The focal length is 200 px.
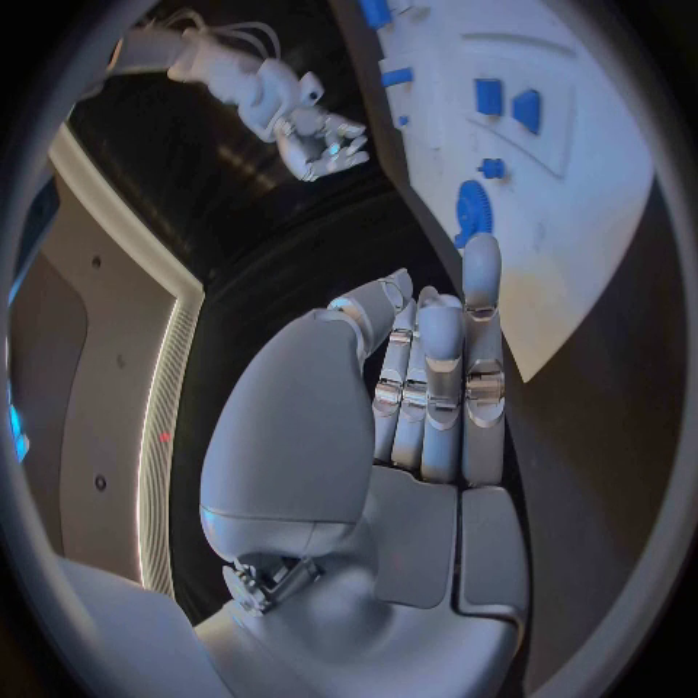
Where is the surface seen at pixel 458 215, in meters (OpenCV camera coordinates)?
(0.127, -0.125, 0.191)

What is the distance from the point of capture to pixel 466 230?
0.617 ft

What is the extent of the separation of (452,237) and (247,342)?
992 millimetres

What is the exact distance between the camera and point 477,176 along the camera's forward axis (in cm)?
14.5

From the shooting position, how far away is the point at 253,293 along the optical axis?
1116mm

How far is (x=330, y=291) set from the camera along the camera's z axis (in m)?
0.84

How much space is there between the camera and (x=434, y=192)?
263 millimetres

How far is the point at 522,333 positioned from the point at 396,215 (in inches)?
33.93

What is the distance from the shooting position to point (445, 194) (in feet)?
0.75

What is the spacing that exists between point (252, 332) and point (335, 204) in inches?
31.65

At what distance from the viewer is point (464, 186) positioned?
0.549ft

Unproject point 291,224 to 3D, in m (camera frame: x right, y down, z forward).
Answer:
(-0.417, -0.704, 1.256)

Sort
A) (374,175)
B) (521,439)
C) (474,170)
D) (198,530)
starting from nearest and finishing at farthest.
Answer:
(474,170) < (521,439) < (198,530) < (374,175)

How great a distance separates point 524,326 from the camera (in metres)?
0.15

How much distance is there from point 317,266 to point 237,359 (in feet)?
1.88

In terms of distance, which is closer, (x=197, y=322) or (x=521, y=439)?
(x=521, y=439)

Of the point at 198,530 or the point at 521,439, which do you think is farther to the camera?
the point at 198,530
